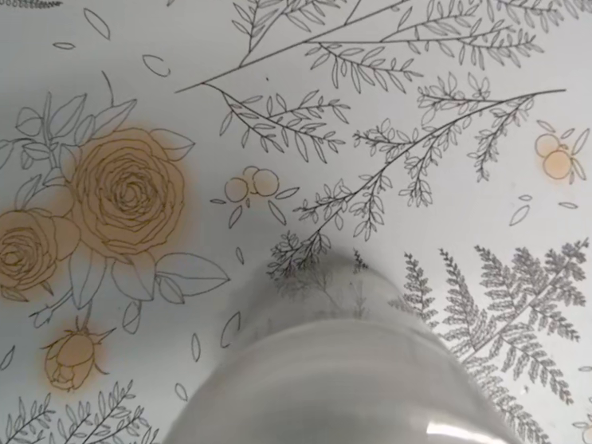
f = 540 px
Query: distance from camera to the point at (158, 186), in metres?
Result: Looks like 0.193 m.
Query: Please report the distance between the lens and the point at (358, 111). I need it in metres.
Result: Estimated at 0.189 m.
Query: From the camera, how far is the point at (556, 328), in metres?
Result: Around 0.189 m.
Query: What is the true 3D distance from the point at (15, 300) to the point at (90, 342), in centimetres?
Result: roughly 2.9 cm
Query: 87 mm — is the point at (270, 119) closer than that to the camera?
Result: nope
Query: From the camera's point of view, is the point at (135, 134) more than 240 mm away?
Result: nope
